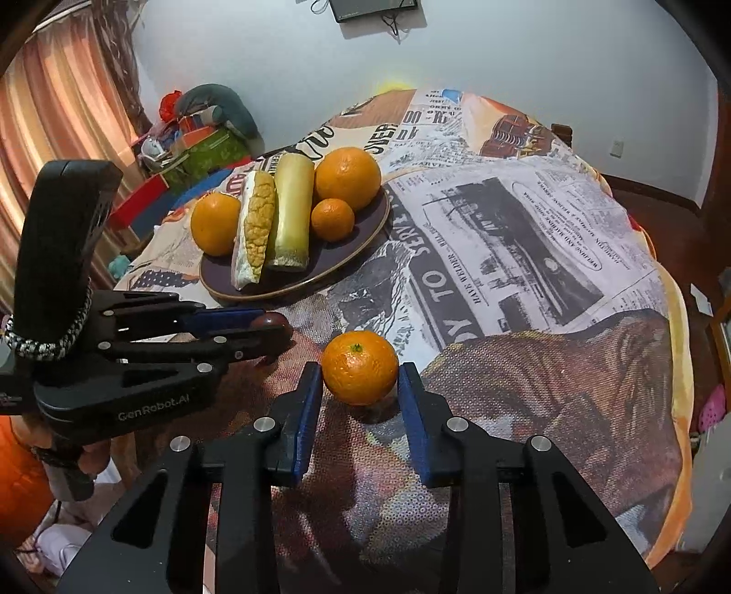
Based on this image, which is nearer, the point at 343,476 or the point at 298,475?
the point at 298,475

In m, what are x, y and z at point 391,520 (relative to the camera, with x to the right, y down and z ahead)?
(0.014, 0.090, 0.091)

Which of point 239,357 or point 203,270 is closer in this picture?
point 239,357

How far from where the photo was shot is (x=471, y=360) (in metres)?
0.14

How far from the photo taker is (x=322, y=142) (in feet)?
1.56

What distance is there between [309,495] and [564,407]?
5.49 inches

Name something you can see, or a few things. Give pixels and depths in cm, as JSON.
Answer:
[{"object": "mandarin", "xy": [360, 367], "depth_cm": 10.9}]

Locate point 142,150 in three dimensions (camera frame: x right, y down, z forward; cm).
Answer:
(-146.4, -103.9, 129.3)

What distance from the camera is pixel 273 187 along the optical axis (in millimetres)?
210

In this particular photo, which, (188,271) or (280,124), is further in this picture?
(280,124)

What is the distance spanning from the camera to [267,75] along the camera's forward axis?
1.17m

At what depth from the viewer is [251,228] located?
18.7 centimetres

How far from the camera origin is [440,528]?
0.09m

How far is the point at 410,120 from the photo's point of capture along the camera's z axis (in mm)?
461

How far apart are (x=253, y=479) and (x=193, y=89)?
2000 mm

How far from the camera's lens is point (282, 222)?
0.21 meters

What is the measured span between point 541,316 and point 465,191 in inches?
5.83

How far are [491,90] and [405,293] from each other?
1.45 m
